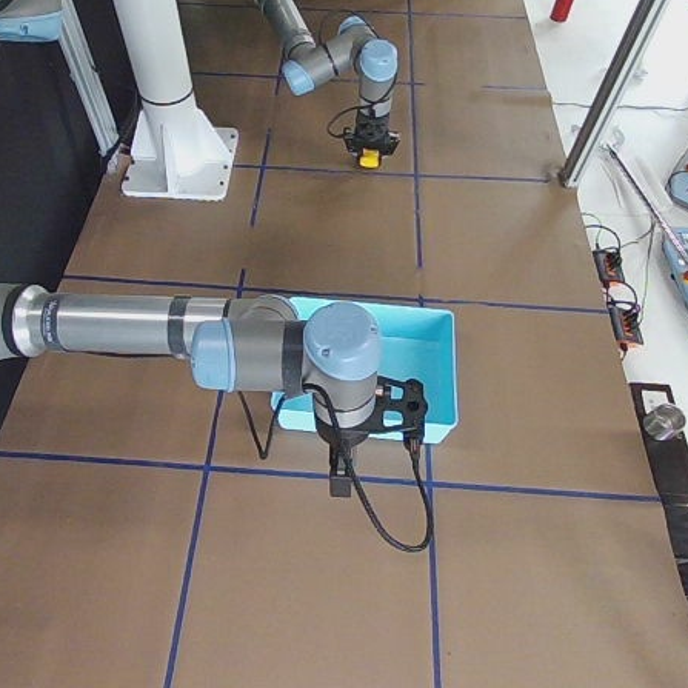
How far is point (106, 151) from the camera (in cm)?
143.9
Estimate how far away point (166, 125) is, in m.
1.328
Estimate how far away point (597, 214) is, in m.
1.525
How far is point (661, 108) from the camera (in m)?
1.800
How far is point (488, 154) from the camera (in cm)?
151.9
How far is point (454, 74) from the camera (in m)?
1.721
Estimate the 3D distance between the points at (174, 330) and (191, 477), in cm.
41.4
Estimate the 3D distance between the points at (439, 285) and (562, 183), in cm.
47.2
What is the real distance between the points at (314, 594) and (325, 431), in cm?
38.4
